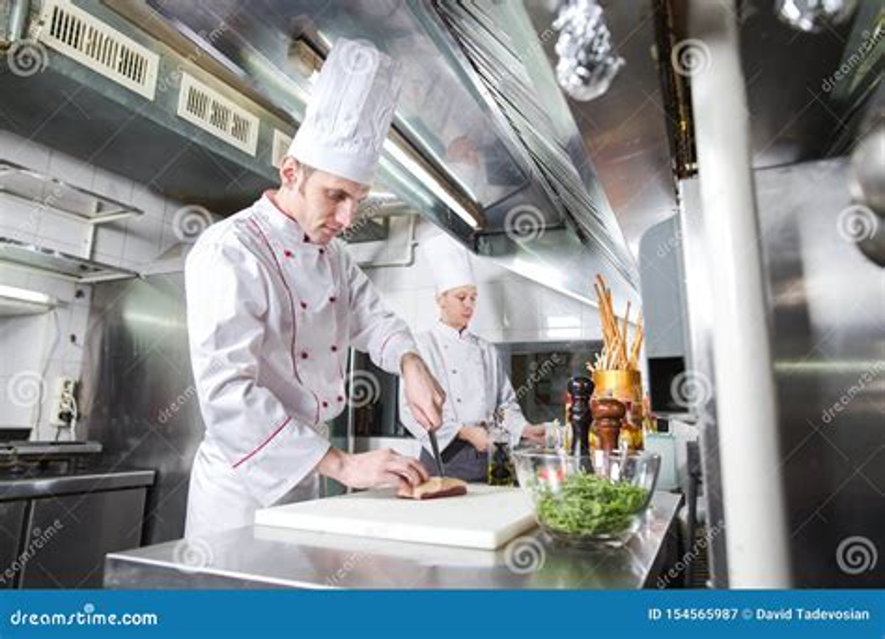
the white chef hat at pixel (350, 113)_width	0.19 m
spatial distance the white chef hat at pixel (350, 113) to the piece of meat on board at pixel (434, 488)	0.87 m
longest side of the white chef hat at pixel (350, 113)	0.31 m
